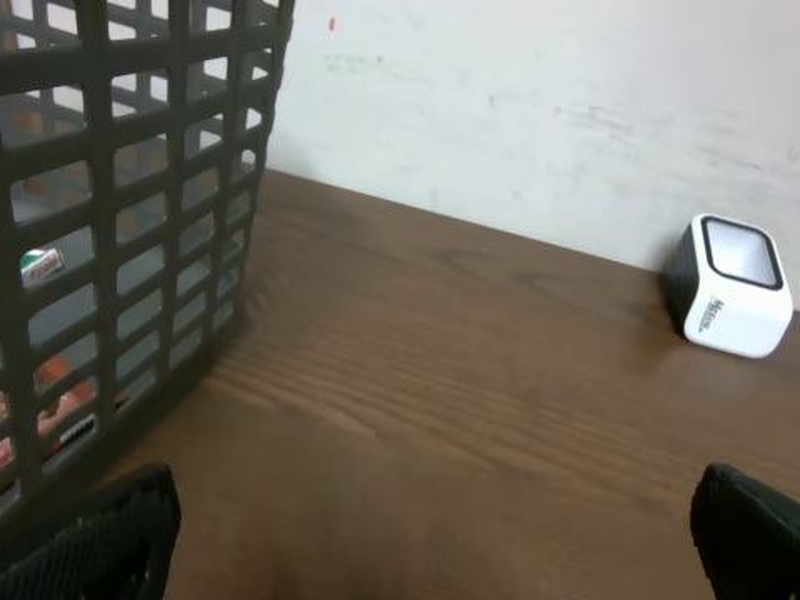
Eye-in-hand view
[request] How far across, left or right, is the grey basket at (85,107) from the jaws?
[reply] Left by 9.9 centimeters
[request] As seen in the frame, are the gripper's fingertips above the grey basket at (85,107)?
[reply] No
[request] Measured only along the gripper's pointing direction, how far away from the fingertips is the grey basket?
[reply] 9.2 centimeters
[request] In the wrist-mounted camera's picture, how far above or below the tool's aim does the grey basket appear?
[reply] Up by 5.4 centimeters
